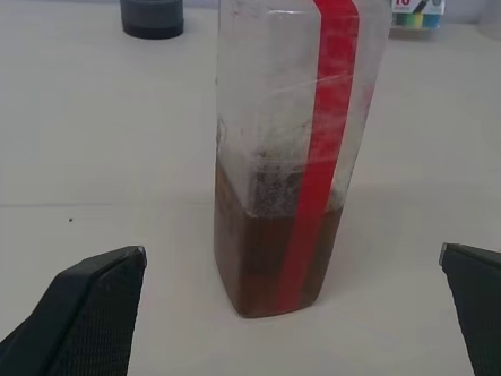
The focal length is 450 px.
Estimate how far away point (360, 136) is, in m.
0.15
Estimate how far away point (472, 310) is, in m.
0.09
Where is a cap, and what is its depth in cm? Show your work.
Location: (152, 9)
Edges: (121, 13), (182, 13)
Size in the image = 182 - 121 = 61 px
Actual size ≈ 6.0 cm
Distance = focal length · actual size / size in the image = 450 · 6.0 / 61 = 44.3 cm
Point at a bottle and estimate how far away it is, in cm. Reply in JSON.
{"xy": [303, 25], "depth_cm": 12.1}
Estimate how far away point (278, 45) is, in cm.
12.5
